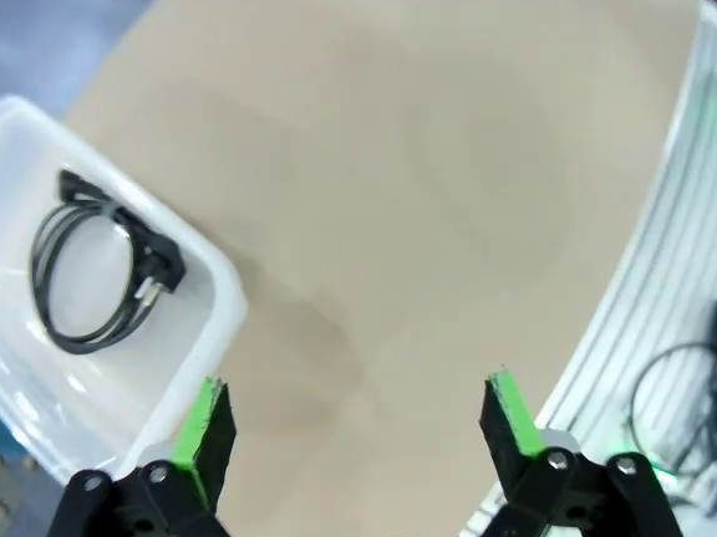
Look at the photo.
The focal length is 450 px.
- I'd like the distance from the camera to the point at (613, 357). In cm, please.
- About 50.4 cm from the camera.
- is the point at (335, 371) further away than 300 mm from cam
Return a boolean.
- True
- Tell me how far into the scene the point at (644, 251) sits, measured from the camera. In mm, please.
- Estimated at 523 mm.
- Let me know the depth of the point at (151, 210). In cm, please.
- Depth: 28.4 cm.
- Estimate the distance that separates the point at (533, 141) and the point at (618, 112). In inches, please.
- 4.5 in
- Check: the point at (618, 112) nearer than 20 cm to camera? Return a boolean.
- False
